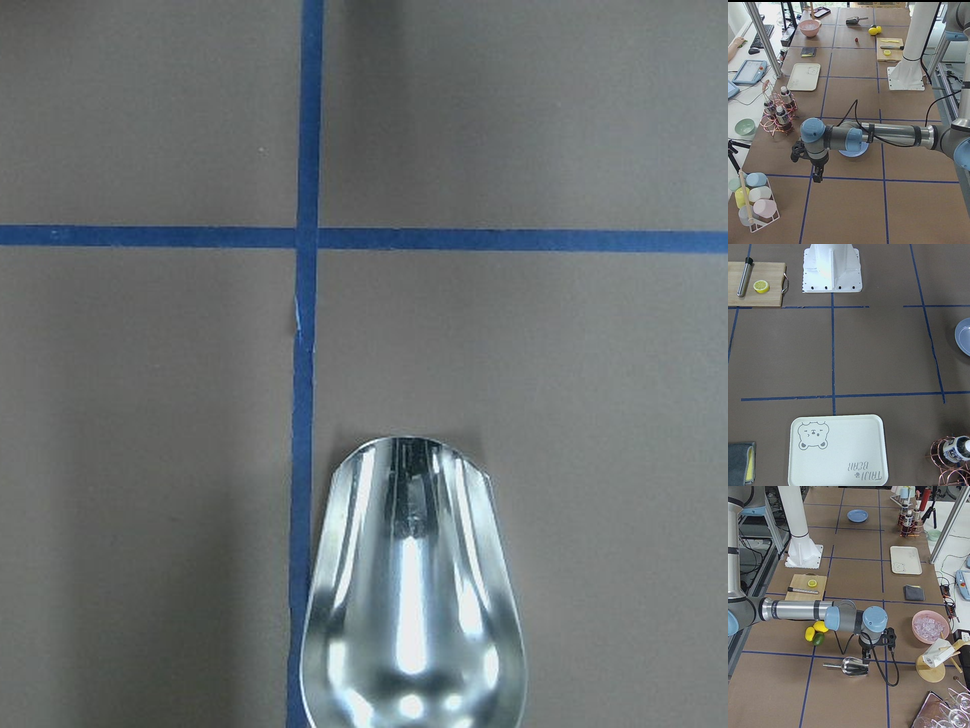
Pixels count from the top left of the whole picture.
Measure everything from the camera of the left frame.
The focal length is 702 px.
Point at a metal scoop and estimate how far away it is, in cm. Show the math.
Pixel: (411, 601)
Endpoints: (310, 583), (509, 583)
Size in the image = 509 - 310 = 199 px
Actual size ≈ 9.0 cm
Depth = focal length × actual size / size in the image = 702 × 9.0 / 199 = 31.7 cm
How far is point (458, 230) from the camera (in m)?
0.330
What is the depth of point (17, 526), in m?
0.351
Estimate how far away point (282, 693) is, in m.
0.347
